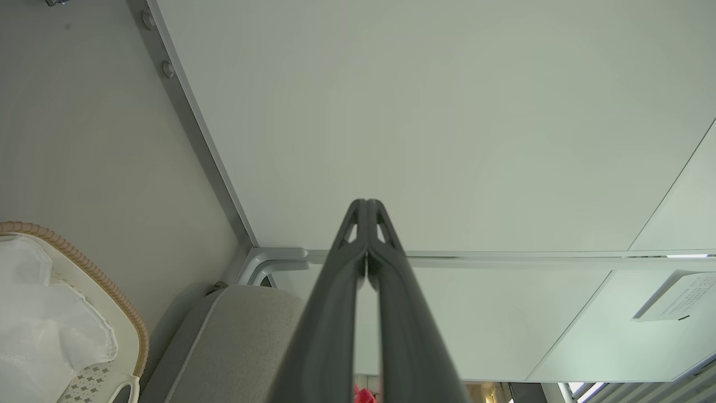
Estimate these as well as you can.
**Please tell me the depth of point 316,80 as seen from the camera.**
Approx. 0.58m

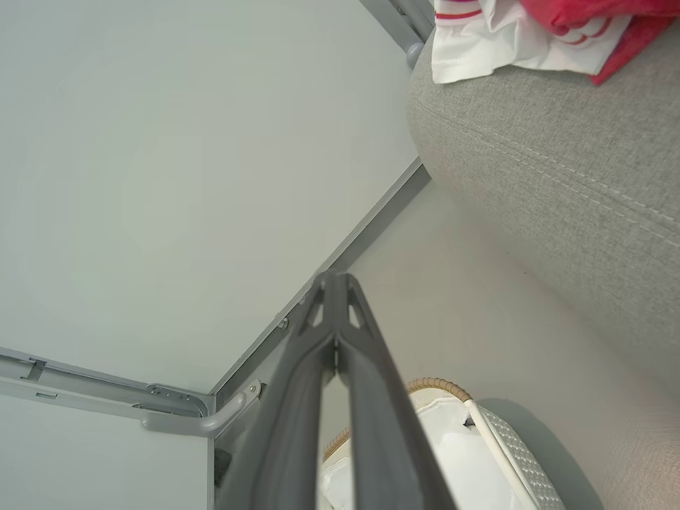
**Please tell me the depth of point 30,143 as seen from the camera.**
Approx. 0.53m

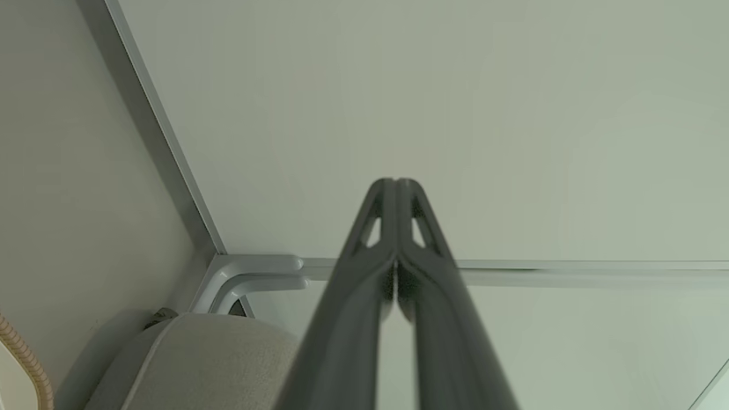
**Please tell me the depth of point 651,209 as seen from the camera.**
Approx. 0.71m

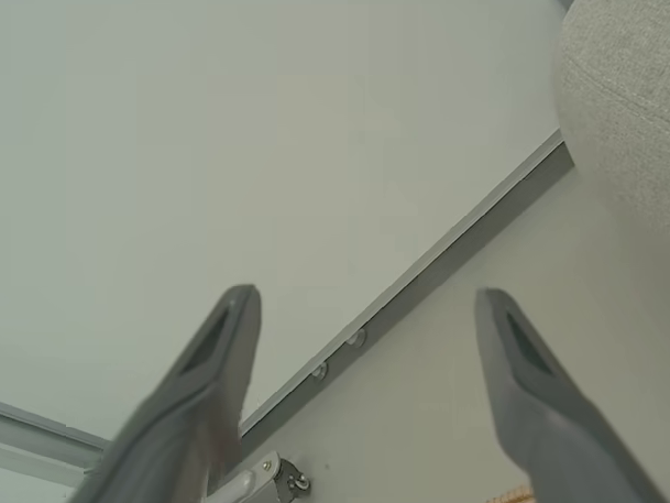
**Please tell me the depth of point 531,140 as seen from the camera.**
Approx. 0.73m

